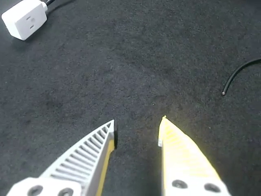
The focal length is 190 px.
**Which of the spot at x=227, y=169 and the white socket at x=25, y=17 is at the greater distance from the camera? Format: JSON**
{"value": "white socket at x=25, y=17"}

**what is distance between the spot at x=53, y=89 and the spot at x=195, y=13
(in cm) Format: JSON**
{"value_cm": 20.9}

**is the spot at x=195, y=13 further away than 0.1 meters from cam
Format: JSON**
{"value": true}

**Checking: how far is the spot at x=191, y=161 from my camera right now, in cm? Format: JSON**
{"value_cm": 8.8}

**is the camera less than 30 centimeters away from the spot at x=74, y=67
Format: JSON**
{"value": true}

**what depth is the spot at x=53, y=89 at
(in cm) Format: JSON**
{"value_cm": 19.7}

